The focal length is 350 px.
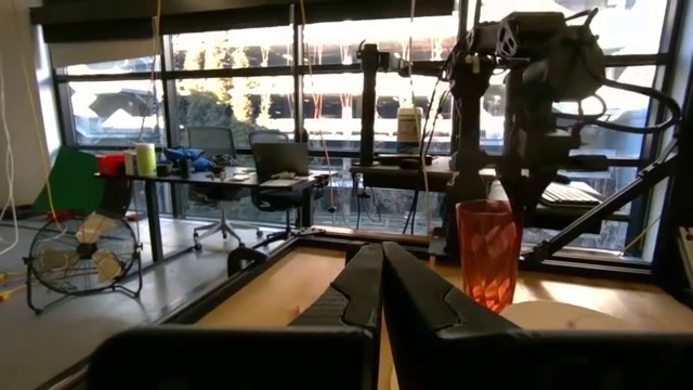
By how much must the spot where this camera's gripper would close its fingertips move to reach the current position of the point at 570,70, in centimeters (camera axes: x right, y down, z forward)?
(23.4, -16.0, 27.4)

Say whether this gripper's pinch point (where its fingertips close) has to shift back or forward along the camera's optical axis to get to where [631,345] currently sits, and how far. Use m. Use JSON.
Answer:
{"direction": "back", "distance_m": 0.075}

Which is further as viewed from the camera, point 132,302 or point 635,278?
point 132,302

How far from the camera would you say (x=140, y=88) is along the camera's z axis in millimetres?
3909

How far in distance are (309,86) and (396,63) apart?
2.358 metres

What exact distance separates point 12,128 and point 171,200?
5.780 feet

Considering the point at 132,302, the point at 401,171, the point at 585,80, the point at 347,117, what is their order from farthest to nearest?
the point at 347,117, the point at 132,302, the point at 401,171, the point at 585,80

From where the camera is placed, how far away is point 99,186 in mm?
3016

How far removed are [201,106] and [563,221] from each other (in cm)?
373.9

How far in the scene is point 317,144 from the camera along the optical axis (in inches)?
139.00

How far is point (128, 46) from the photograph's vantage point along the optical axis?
3770 mm

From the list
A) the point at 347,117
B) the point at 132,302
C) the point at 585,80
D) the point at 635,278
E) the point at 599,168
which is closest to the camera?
the point at 585,80

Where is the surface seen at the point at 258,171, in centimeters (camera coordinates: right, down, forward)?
(-67.8, -19.9, 260.3)

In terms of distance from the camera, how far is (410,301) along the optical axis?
7.5 cm

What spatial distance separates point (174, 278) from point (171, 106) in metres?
2.102

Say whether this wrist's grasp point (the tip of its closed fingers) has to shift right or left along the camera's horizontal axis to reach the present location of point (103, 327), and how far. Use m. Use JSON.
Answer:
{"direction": "left", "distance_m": 1.483}

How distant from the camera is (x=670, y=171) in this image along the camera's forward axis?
607mm

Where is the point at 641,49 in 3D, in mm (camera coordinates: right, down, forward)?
(2328, -1190, 2763)

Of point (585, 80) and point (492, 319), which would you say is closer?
point (492, 319)

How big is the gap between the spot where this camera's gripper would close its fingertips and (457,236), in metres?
0.673

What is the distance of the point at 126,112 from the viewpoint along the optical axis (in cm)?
401.3

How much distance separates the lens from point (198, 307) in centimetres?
50.8

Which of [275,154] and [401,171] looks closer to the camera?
[401,171]

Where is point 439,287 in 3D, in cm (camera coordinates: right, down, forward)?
(1.9, 1.9, 7.4)

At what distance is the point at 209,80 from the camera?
12.188 feet

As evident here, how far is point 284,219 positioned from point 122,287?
153.5 centimetres

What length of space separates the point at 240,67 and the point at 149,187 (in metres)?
1.541
